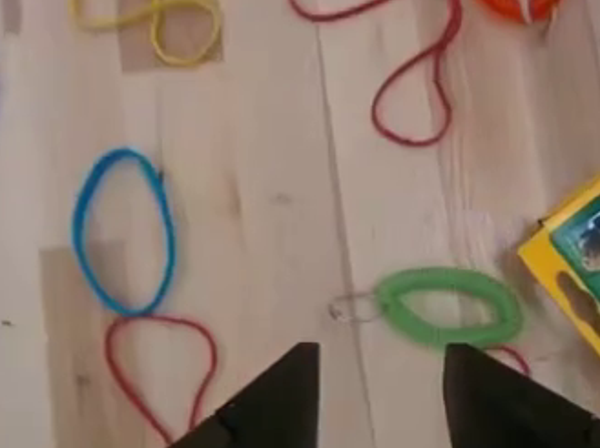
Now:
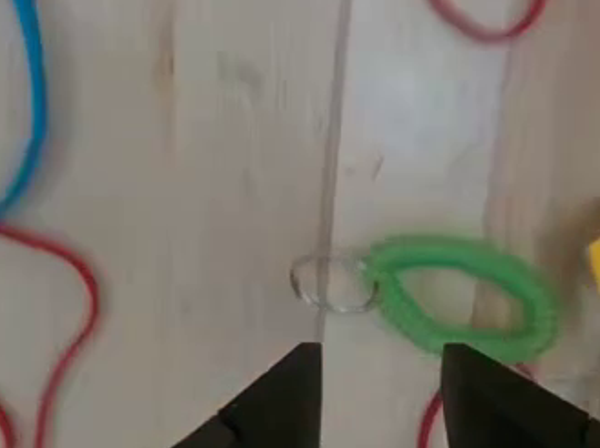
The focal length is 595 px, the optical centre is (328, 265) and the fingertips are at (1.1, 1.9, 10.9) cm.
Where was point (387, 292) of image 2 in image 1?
[395, 311]
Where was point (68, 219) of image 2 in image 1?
[192, 303]
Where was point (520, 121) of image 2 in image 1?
[458, 187]
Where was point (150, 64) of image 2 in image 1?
[227, 206]
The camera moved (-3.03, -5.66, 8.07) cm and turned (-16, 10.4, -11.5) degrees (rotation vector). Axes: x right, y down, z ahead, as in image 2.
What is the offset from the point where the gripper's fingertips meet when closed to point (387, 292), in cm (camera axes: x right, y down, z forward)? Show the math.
Match in image 1: (395, 311)
Lens distortion: small
Corrected for the turn = (395, 311) rotated by (16, -10.4, 11.5) degrees = (293, 146)
Shift in y = 146 - 292 = -146 px
Pixels from centre = 146 - 265 = -119 px
Depth = (focal length × move down - pixels from centre × move ahead) / shift = (595 × (-5.66) - (-119) × 8.07) / (-146) = (-3367.7 - (-960.33)) / (-146) = -2407.37 / (-146) = 16.5 cm
Right of the camera = (x - centre x) × depth / focal length = (387 - 328) × 16.5 / 595 = 1.6 cm
Down from the camera = (y - centre y) × depth / focal length = (292 - 265) × 16.5 / 595 = 0.7 cm
From the fingertips = (right, down, depth) - fingertips = (1.6, 0.7, 16.5) - (1.1, 1.9, 10.9) = (0.5, -1.2, 5.6) cm
Between the fingers? no
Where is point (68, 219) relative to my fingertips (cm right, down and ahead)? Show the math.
Match in image 1: (192, 303)
Lens distortion: small
Corrected for the turn = (192, 303) rotated by (16, -10.4, 11.5) degrees = (78, 90)
Shift in y = 90 - 219 = -129 px
Pixels from centre = 90 - 265 = -175 px
Depth = (focal length × move down - pixels from centre × move ahead) / shift = (595 × (-5.66) - (-175) × 8.07) / (-129) = (-3367.7 - (-1412.25)) / (-129) = -1955.45 / (-129) = 15.2 cm
Right of the camera = (x - centre x) × depth / focal length = (68 - 328) × 15.2 / 595 = -6.6 cm
Down from the camera = (y - centre y) × depth / focal length = (219 - 265) × 15.2 / 595 = -1.2 cm
From the fingertips = (right, down, depth) - fingertips = (-6.6, -1.2, 15.2) - (1.1, 1.9, 10.9) = (-7.7, -3.1, 4.3) cm
Between the fingers? no
